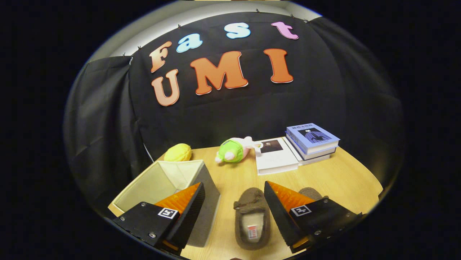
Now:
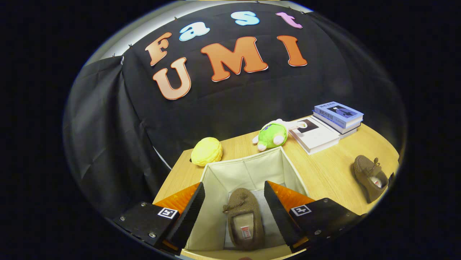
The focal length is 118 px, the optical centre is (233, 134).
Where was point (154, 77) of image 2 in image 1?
[152, 83]
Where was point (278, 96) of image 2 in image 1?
[255, 113]
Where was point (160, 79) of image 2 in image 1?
[157, 86]
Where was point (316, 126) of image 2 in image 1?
[281, 148]
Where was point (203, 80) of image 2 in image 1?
[190, 91]
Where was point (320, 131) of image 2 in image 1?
[281, 153]
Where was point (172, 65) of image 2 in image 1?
[166, 75]
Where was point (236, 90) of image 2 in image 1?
[216, 104]
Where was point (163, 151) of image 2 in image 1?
[151, 149]
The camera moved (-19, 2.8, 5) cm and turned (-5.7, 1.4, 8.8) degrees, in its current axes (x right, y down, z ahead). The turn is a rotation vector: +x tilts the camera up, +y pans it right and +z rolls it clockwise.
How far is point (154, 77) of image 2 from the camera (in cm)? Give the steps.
In image 1: (152, 83)
Lens distortion: too large to triangulate
Depth by eye ≈ 61.8 cm
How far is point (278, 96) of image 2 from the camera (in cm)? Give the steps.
In image 1: (255, 113)
Lens distortion: too large to triangulate
Depth by eye ≈ 68.4 cm
